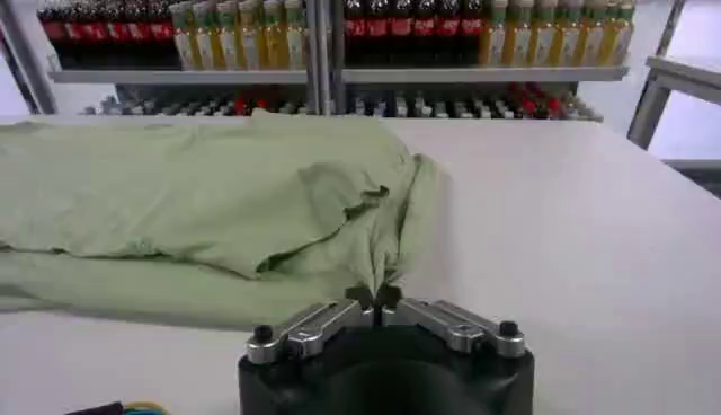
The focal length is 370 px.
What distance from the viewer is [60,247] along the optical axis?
27.7 cm

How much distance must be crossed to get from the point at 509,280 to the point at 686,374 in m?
0.097

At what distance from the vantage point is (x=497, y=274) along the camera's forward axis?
9.93 inches

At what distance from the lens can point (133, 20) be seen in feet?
3.802

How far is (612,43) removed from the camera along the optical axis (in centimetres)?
111.0

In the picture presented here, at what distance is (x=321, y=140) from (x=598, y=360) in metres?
0.350

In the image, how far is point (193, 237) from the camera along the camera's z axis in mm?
278

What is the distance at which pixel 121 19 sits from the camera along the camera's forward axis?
1.159 metres

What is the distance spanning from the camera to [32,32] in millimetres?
1783

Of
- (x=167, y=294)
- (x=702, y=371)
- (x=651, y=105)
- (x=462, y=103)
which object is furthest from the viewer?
(x=462, y=103)

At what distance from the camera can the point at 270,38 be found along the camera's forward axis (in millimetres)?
1172

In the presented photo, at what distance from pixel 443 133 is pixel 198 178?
0.987ft

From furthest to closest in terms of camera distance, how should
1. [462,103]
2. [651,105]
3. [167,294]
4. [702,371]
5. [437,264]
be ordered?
[462,103]
[651,105]
[437,264]
[167,294]
[702,371]

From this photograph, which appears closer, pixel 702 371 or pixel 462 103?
pixel 702 371

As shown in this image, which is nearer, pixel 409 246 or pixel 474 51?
pixel 409 246

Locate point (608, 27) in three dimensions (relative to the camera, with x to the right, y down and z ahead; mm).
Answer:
(720, -552, 1089)

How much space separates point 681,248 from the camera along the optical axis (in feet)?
0.905

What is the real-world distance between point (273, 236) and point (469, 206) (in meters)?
0.170

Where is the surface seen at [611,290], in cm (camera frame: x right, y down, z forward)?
(15.9, 4.8, 23.8)

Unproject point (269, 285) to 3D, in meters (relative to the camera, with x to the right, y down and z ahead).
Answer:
(-0.061, 0.045, 0.237)

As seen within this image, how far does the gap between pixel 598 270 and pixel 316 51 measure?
101.0cm

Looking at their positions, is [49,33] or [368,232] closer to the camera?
[368,232]

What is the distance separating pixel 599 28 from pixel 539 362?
125.0 cm
